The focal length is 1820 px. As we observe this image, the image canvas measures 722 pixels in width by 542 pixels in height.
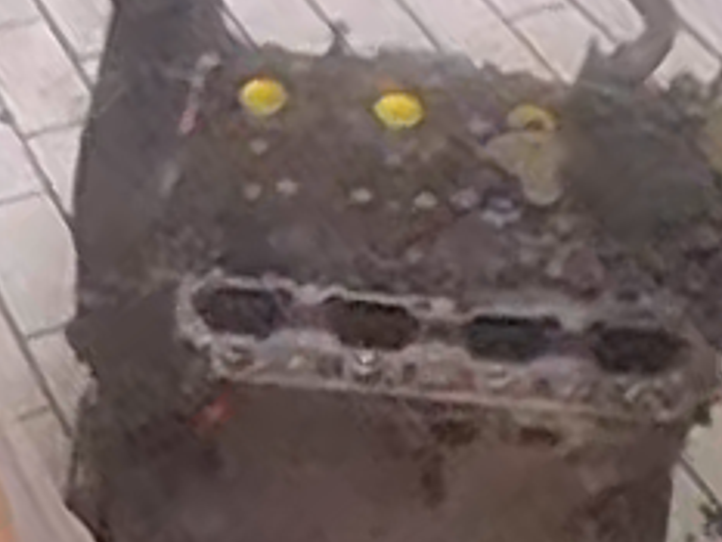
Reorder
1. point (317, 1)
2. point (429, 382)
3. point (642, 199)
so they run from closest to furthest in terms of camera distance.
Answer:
point (642, 199) < point (429, 382) < point (317, 1)

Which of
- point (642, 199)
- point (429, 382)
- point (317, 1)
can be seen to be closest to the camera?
point (642, 199)

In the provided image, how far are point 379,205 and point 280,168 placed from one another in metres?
0.068

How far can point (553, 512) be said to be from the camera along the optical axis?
131.4 centimetres

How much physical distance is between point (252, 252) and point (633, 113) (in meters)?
0.264

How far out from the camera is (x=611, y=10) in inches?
93.32

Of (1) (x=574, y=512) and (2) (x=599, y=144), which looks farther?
(1) (x=574, y=512)

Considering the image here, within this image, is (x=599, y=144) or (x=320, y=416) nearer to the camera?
(x=599, y=144)

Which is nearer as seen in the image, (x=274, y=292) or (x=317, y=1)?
(x=274, y=292)

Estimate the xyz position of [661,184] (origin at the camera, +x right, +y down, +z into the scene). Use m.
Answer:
(0.187, -0.054, 1.126)

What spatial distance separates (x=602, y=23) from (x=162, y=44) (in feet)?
4.312

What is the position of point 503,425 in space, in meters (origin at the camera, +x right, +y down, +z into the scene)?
(0.097, 0.106, 1.240)

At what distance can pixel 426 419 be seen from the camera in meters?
1.263

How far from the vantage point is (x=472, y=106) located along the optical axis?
1.192 meters

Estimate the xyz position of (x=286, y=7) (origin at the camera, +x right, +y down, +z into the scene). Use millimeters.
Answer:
(-98, -348, 2405)

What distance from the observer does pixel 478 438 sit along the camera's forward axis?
4.141 ft

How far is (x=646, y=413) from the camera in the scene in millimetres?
1228

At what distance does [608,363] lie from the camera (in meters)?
1.218

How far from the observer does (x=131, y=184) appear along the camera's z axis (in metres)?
1.110

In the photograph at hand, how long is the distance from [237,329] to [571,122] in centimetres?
25.9

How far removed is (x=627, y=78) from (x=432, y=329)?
8.36 inches

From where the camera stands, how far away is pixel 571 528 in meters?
1.311
